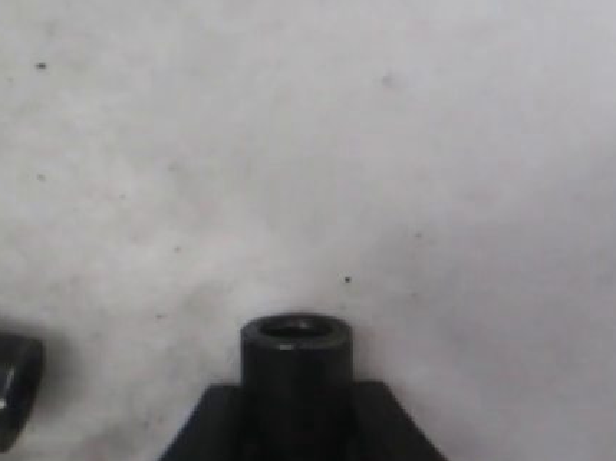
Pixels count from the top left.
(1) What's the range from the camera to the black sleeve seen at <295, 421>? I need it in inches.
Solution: 4.1
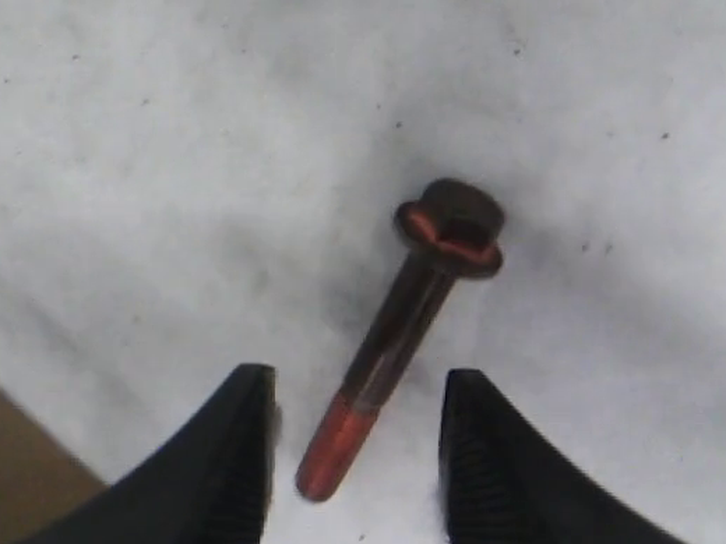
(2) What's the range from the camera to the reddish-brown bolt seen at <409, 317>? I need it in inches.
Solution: 5.4
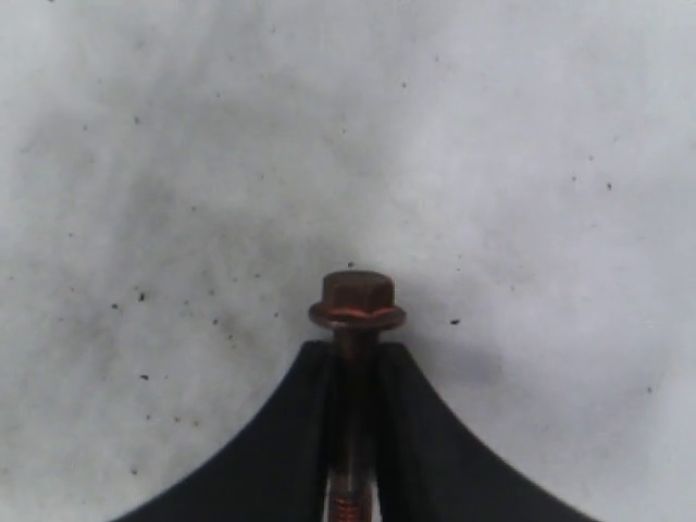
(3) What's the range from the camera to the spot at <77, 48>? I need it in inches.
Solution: 4.8
